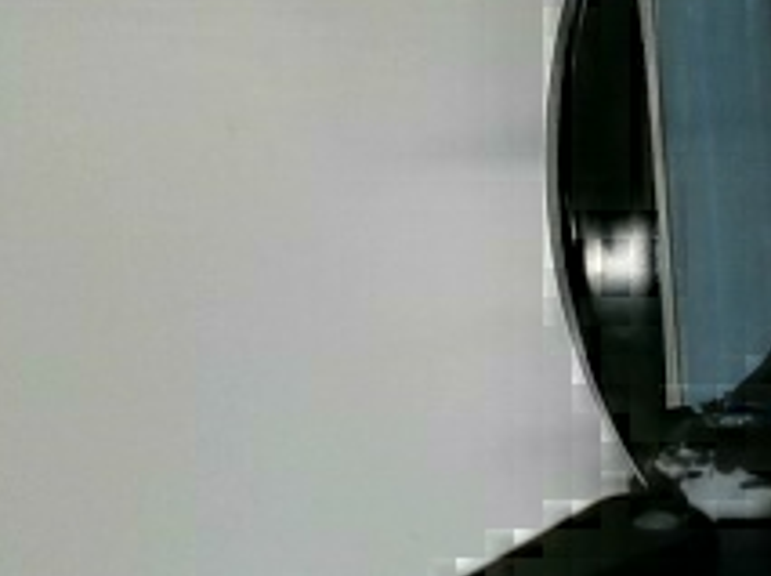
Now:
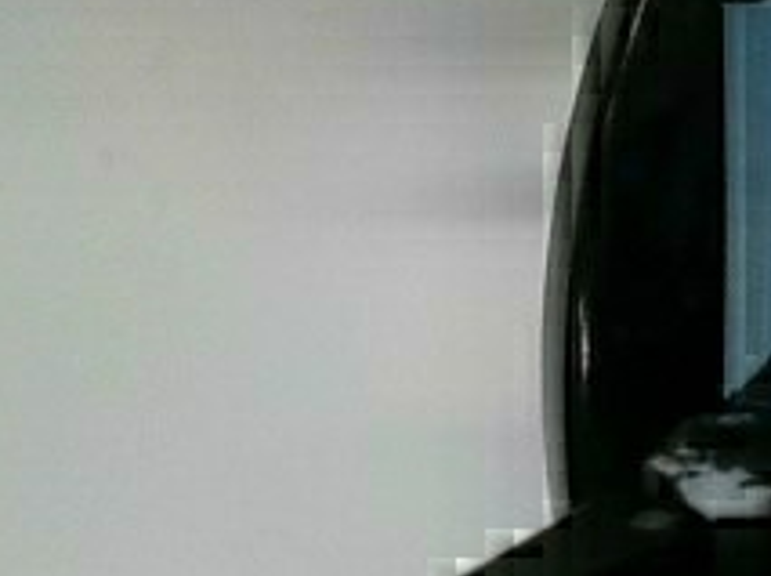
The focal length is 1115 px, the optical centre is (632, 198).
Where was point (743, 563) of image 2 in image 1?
on the gripper
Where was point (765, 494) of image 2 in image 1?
on the gripper
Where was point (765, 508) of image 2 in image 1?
on the gripper
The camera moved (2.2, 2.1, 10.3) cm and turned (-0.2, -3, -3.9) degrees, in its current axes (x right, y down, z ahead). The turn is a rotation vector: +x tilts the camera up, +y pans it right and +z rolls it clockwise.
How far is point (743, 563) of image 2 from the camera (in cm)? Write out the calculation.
Same point in image 1: it moves with the camera, so can't triangulate
Estimated depth ~ 10.8 cm
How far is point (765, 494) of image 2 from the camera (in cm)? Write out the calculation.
Same point in image 1: it moves with the camera, so can't triangulate
Estimated depth ~ 11.5 cm
